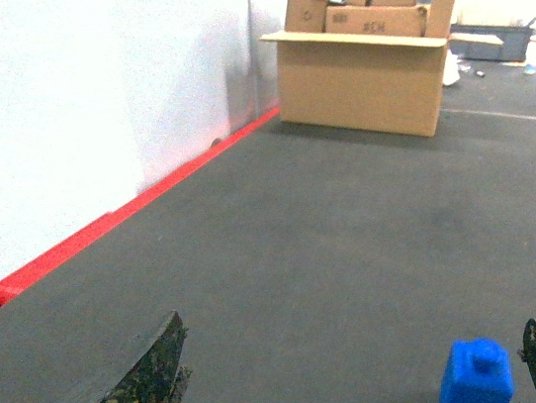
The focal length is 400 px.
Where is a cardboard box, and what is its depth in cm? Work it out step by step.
Pixel: (367, 21)
Opposite edges: (326, 21), (425, 21)
Apparent span = 425 - 326 = 99 px
Physical span ~ 26.0 cm
Depth = focal length * physical span / apparent span = 400 * 26.0 / 99 = 105.1 cm
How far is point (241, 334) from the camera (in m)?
0.450
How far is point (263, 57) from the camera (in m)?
1.261
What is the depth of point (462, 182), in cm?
84.2
